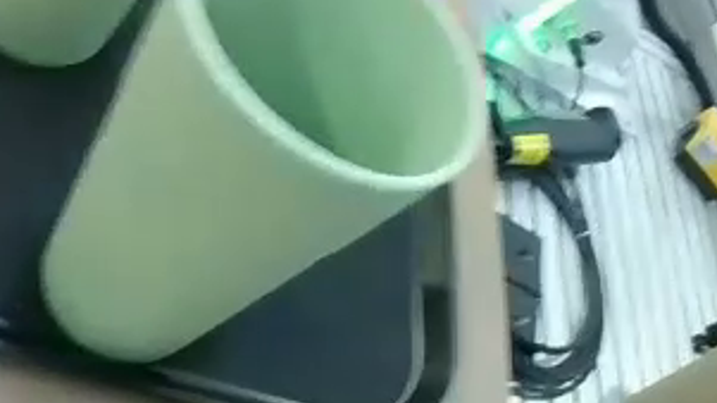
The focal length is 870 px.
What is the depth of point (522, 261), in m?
0.666
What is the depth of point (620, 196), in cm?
80.5
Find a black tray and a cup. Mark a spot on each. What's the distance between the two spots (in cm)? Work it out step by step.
Black tray: at (339, 356), depth: about 36.3 cm
Cup: at (170, 225), depth: about 22.1 cm
Difference across the image: about 7.6 cm
Depth difference = 36.3 - 22.1 = 14.2 cm
Total distance = sqrt(difference across the image^2 + depth difference^2) = sqrt(7.6^2 + 14.2^2) = 16.1 cm
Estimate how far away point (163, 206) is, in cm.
21.8
